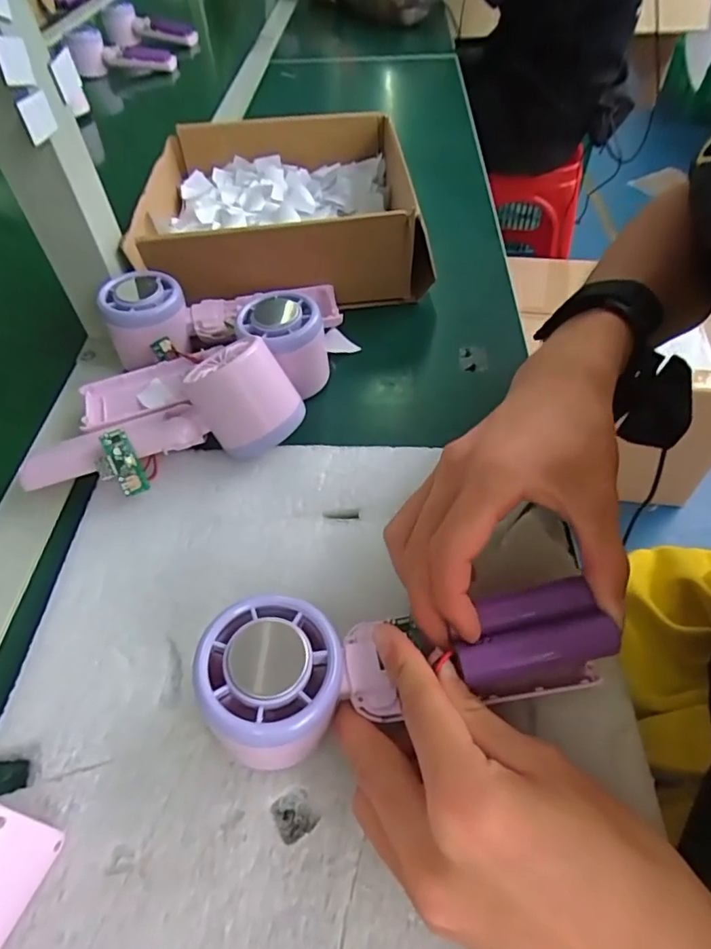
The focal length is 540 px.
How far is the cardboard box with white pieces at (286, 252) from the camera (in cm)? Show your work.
Edge pixels: (122, 246), (426, 228)
Real size ~ 26.5 cm
Apparent size = sqrt((426 - 122)**2 + (246 - 228)**2) = 305 px
Distance from the camera = focal length * real size / apparent size = 540 * 26.5 / 305 = 46.9 cm
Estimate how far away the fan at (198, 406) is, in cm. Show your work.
Edge pixels: (18, 476), (299, 396)
Real size ~ 17.0 cm
Apparent size = sqrt((299 - 18)**2 + (476 - 396)**2) = 292 px
Distance from the camera = focal length * real size / apparent size = 540 * 17.0 / 292 = 31.4 cm
